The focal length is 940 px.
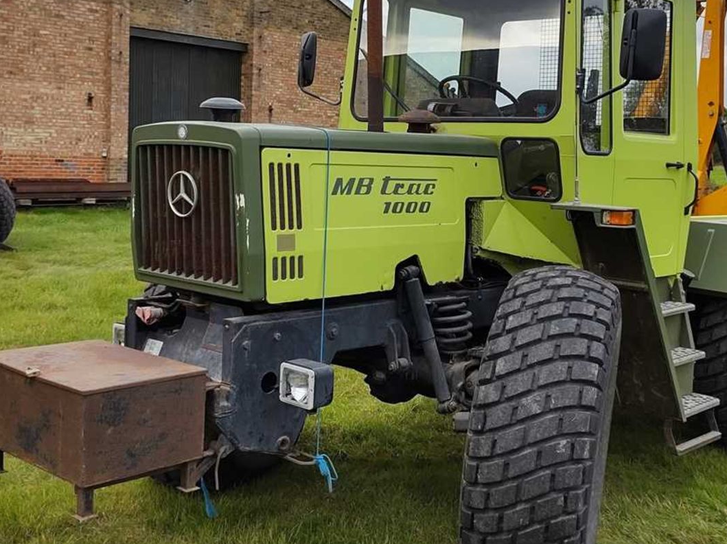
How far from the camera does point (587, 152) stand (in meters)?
3.82

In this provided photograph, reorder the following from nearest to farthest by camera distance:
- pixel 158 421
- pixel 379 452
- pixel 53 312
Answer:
1. pixel 158 421
2. pixel 379 452
3. pixel 53 312

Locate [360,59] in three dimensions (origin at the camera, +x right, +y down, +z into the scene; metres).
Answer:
(-0.02, -1.02, 4.48)

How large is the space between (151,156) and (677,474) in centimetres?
290

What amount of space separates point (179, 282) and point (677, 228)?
241 cm

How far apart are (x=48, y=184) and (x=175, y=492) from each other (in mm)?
13927

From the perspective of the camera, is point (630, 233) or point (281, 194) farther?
point (630, 233)

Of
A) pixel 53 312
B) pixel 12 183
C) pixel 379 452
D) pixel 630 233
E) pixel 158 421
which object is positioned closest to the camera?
pixel 158 421

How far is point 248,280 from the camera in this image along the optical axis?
3138 mm

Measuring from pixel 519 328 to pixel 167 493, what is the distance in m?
1.83

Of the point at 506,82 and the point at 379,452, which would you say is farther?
the point at 379,452

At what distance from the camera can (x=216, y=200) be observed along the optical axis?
324cm

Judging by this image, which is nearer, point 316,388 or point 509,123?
point 316,388

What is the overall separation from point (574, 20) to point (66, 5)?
50.3ft

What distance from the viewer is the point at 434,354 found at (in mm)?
3596

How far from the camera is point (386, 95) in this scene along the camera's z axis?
4.35m

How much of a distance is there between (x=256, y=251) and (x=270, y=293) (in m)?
0.16

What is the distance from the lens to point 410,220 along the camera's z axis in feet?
11.7

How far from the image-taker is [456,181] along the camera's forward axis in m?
3.71

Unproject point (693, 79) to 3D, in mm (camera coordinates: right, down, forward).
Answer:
(1606, -937, 4482)

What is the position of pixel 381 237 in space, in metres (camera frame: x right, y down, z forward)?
(0.07, -0.13, 3.49)

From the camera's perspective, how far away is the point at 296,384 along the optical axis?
3.14 m

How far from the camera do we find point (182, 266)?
3.43m
